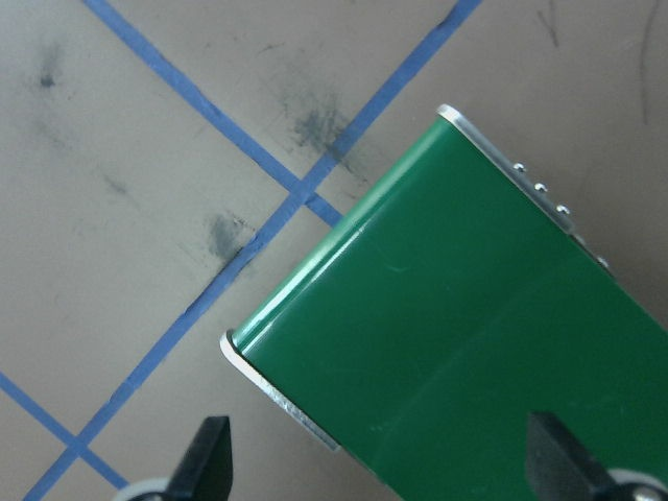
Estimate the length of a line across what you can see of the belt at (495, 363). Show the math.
True size ~ 15.0 cm
Edge pixels: (383, 482), (597, 257)
Size in pixels = sqrt((597 - 383)**2 + (482 - 257)**2) = 311 px
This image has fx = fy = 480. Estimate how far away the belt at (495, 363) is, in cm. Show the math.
Depth = focal length * true size / size in pixels = 480 * 15.0 / 311 = 23.2 cm
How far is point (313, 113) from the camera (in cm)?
28.9
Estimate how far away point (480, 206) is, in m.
0.218
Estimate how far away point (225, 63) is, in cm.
28.8
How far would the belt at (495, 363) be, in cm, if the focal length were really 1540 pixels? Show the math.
Depth = focal length * true size / size in pixels = 1540 * 15.0 / 311 = 74.3 cm
